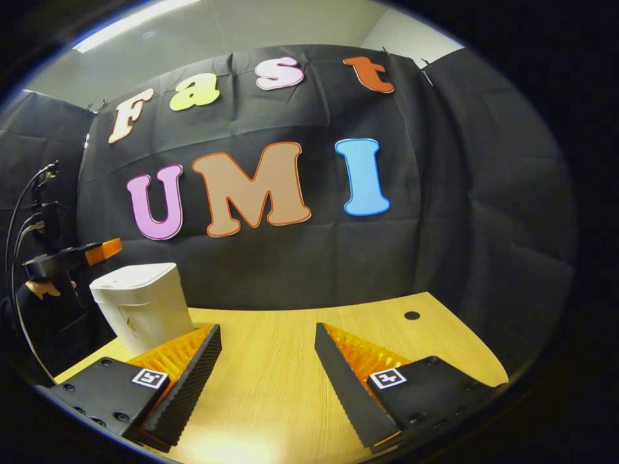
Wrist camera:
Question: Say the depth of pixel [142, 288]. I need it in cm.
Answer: ~30.2 cm

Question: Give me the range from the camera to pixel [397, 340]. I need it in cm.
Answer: ~47.9 cm

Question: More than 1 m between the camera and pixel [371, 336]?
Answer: no

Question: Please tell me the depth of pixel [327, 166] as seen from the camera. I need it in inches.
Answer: ~26.2 in

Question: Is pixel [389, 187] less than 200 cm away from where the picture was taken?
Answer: yes

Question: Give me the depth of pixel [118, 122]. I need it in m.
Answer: ~0.606 m

